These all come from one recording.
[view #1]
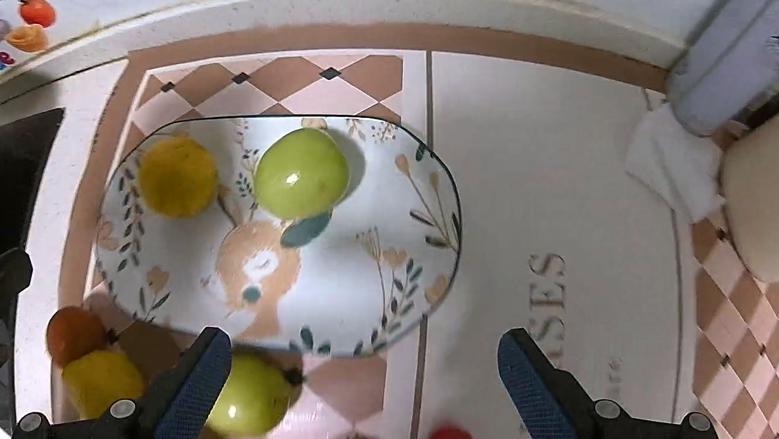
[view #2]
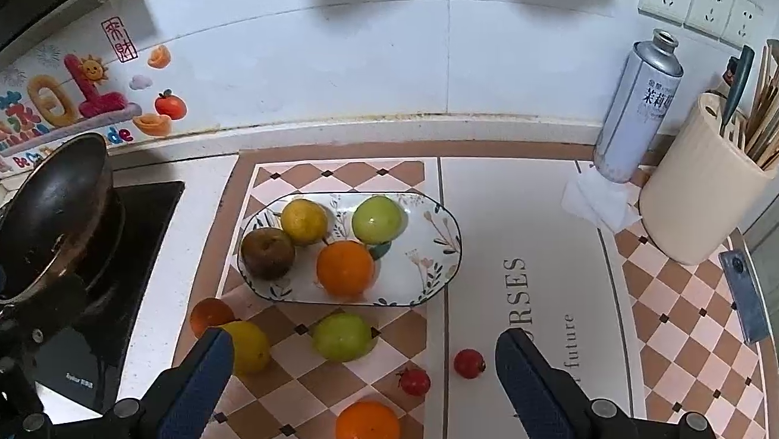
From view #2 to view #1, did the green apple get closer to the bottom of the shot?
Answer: No.
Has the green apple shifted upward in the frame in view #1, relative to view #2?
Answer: Yes.
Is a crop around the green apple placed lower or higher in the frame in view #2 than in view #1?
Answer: Lower.
